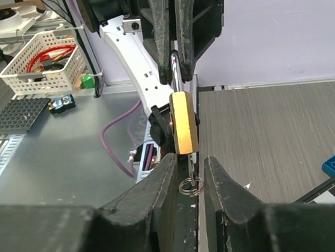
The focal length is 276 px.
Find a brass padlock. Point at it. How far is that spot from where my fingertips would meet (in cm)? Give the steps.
Where the fingertips would meet: at (189, 160), depth ≈ 14.9 cm
Brass padlock: at (184, 124), depth ≈ 13.6 cm
Ahead = object depth - fingertip depth = 13.6 - 14.9 = -1.3 cm
Right of the fingertips ≈ -0.3 cm
Down from the fingertips ≈ -1.9 cm
Straight-line distance = √(ahead² + right² + down²) = √((-1.3)² + (-0.3)² + (-1.9)²) = 2.3 cm
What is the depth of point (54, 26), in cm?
122.9
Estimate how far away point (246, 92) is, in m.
0.766
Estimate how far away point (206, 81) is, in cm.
87.0
